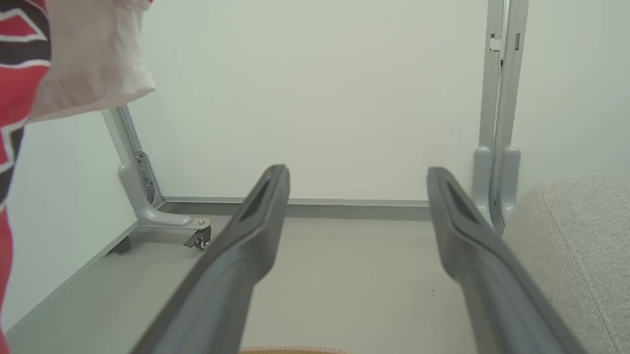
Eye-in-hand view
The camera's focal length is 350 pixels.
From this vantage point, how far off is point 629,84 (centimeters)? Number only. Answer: 64.8
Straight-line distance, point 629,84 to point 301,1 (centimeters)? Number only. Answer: 73.2
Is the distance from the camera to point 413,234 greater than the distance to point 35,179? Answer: Yes.
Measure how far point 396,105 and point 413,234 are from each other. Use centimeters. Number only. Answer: 34.6
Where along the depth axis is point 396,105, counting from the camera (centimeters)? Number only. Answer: 80.7
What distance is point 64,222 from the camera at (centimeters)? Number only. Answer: 79.8
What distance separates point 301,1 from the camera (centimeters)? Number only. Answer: 74.8
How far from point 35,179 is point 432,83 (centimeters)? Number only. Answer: 86.8
